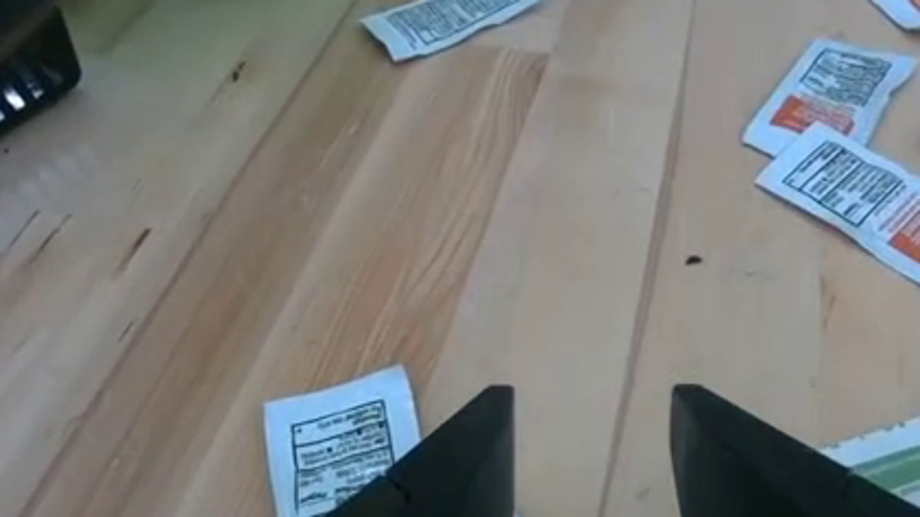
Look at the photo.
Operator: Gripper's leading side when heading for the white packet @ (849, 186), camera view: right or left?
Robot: right
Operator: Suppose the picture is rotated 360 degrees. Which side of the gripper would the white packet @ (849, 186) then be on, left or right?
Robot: right
